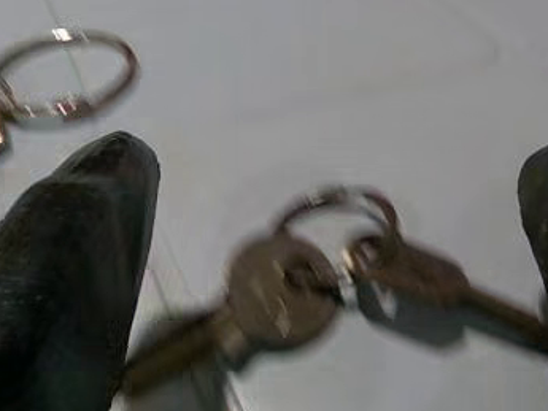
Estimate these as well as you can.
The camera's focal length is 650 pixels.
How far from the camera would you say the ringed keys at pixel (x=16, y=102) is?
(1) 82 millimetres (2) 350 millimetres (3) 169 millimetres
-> (3) 169 millimetres
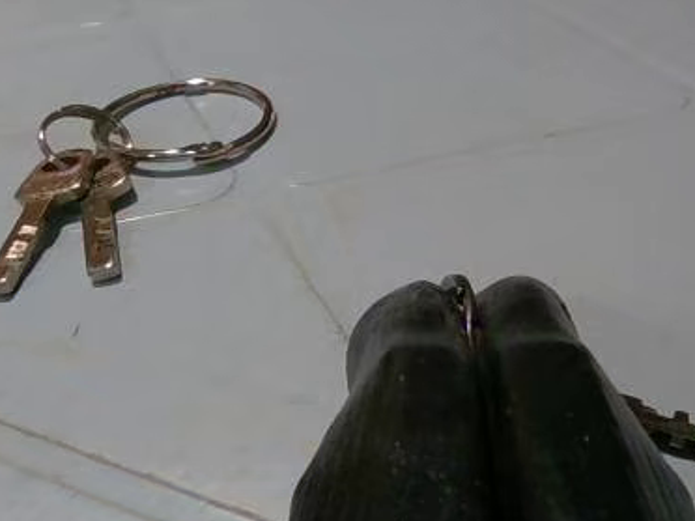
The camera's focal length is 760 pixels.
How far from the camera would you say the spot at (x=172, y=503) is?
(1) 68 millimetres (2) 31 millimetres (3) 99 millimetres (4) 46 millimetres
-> (3) 99 millimetres
